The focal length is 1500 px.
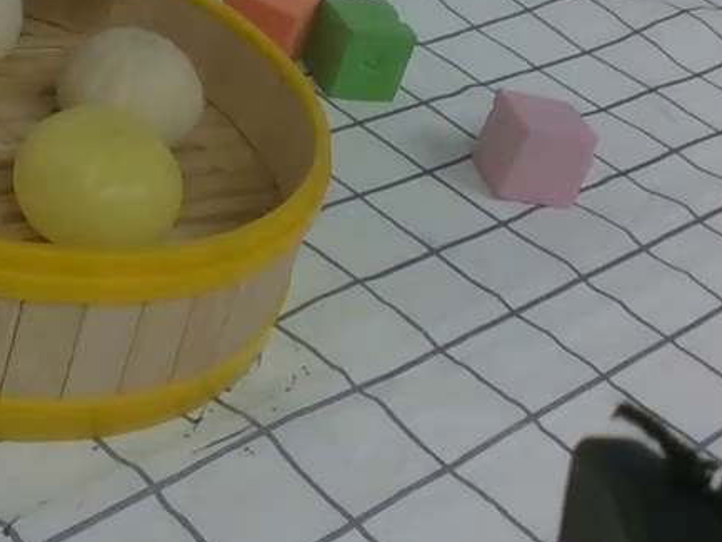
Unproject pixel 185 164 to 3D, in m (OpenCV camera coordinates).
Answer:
(-0.061, -0.037, 0.525)

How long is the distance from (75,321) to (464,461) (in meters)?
0.151

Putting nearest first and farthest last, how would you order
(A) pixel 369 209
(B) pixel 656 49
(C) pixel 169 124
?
(C) pixel 169 124 < (A) pixel 369 209 < (B) pixel 656 49

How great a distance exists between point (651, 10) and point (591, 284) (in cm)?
34.3

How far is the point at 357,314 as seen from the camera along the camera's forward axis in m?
0.553

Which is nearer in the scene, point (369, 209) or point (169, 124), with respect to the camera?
point (169, 124)

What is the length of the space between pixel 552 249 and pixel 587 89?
178mm

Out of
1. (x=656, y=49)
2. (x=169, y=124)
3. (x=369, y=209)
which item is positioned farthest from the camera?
(x=656, y=49)

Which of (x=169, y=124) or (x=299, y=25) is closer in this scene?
(x=169, y=124)

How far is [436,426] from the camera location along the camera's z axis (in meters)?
0.515

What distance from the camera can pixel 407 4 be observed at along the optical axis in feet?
2.678

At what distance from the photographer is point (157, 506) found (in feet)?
1.423

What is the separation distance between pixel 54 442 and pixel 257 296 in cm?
7.8

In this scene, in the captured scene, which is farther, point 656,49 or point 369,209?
point 656,49

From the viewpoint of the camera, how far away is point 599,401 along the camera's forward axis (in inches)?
22.16

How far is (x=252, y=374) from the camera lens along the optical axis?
0.500 meters

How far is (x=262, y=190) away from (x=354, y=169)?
129 mm

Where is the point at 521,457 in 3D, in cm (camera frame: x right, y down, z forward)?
(5.1, 6.1, 51.7)

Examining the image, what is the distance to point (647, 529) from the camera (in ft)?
0.348

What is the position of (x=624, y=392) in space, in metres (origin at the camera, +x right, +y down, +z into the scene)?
(0.093, 0.043, 0.575)

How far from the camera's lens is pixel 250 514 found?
44.5cm

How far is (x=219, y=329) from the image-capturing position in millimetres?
458

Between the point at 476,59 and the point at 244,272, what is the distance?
36.7 centimetres
